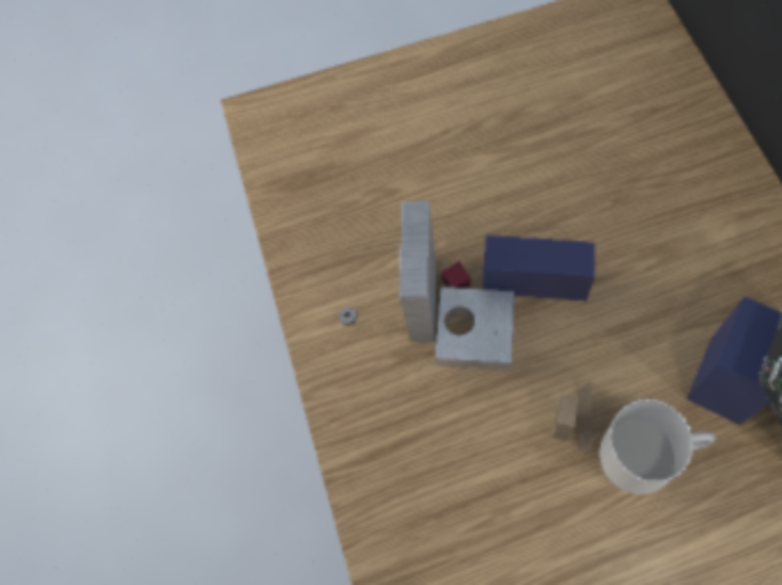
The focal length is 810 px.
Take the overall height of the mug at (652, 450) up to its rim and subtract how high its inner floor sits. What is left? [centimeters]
9.2
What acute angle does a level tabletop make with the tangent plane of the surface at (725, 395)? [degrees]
90
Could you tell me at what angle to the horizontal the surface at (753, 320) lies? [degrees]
0
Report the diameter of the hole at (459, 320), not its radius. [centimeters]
4.1
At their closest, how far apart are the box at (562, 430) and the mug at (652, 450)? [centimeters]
4.1
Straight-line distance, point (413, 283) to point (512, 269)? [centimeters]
15.1
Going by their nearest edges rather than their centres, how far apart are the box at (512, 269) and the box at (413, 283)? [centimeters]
6.5
